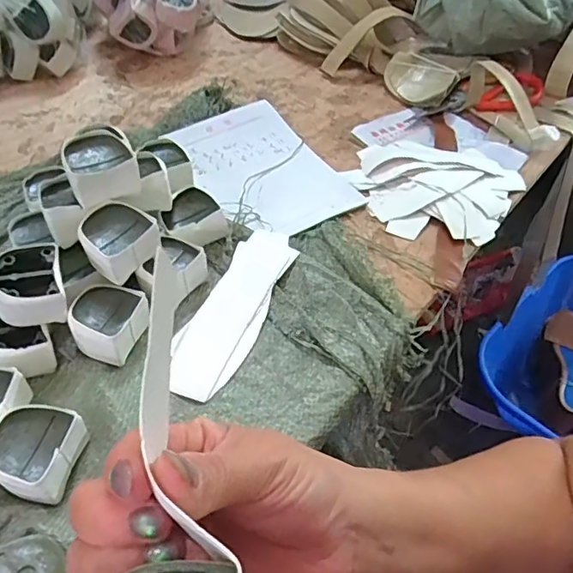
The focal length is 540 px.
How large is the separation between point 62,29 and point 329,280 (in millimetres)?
450

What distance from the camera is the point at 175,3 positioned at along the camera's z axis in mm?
632

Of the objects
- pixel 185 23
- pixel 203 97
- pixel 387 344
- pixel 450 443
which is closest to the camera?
pixel 387 344

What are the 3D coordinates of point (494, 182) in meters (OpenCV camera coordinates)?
(0.201, -0.101, 0.523)

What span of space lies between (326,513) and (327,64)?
1.910 feet

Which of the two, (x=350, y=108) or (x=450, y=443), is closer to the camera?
(x=350, y=108)

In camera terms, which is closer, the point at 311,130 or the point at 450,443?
the point at 311,130

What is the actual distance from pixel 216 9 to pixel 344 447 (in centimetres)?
61.7

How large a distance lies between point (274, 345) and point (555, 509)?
0.662ft

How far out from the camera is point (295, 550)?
0.215 metres

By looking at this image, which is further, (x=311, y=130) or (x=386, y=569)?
(x=311, y=130)

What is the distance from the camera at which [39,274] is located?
1.158 ft

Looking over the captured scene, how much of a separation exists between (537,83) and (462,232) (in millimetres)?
292

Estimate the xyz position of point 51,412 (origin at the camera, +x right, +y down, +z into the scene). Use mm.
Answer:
(-140, 75, 322)

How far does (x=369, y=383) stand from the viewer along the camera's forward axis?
383mm

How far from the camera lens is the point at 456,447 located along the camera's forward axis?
1.097 m

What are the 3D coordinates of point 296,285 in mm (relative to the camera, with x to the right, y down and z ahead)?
(8, -1, 423)

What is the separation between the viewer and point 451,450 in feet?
3.606

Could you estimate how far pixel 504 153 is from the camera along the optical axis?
557mm

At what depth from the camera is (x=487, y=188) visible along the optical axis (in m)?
0.517

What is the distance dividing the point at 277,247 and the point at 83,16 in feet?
1.600

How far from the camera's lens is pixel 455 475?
1.019 ft

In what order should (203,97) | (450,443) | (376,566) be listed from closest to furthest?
(376,566) < (203,97) < (450,443)
